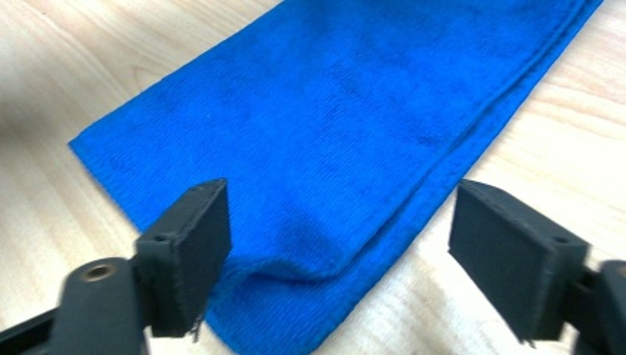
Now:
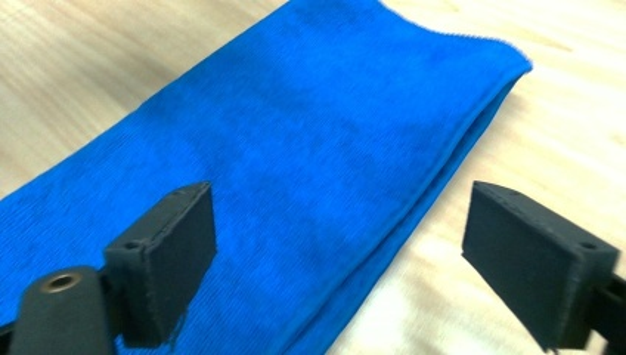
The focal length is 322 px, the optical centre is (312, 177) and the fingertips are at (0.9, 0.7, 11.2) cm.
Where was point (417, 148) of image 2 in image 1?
[523, 34]
